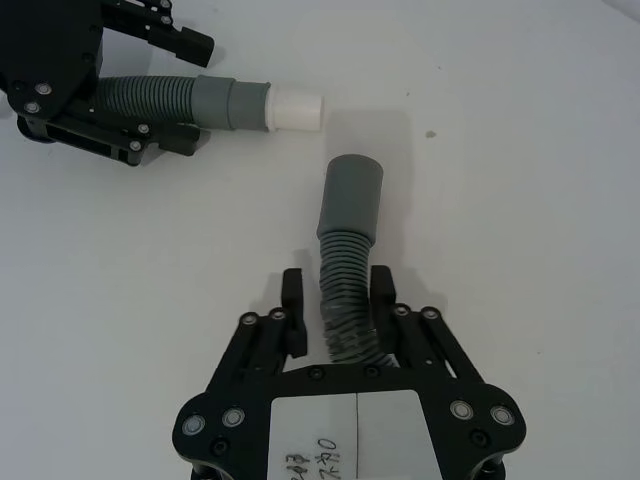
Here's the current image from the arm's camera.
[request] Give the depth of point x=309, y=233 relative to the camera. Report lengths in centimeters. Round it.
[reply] 17 cm
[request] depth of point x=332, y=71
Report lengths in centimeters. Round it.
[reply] 20 cm
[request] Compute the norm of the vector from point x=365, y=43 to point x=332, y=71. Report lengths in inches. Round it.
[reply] 1 in
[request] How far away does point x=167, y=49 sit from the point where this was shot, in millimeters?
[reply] 187 mm
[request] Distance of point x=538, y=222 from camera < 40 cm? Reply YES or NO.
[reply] YES
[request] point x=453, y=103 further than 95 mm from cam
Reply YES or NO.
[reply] YES
